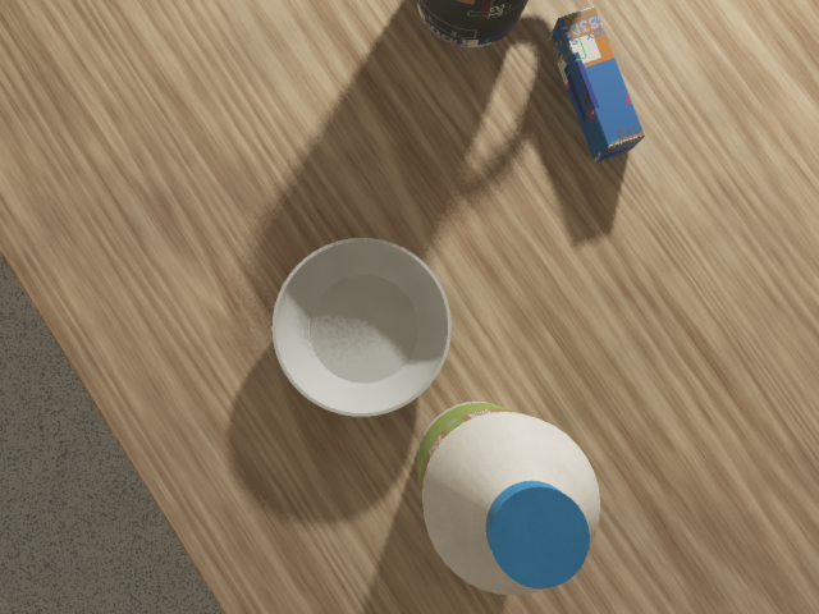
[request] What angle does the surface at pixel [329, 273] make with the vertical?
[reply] ~48°.
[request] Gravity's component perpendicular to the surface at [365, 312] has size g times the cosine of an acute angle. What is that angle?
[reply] ~0°.
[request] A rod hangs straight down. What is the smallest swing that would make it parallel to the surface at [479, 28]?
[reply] ~4°.
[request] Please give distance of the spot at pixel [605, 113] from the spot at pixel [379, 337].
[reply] ~17.5 centimetres.
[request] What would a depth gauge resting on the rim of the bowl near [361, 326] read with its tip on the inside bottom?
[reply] ~2.1 centimetres.
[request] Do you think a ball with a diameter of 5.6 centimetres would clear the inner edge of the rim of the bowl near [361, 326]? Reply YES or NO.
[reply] YES.
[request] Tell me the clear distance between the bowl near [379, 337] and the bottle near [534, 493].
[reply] ~1.6 centimetres.
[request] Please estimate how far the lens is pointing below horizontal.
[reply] ~85°.
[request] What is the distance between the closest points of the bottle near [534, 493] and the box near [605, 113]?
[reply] ~15.1 centimetres.
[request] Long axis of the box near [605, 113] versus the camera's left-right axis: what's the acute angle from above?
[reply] ~71°.
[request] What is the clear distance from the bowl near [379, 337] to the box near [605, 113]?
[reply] ~11.7 centimetres.
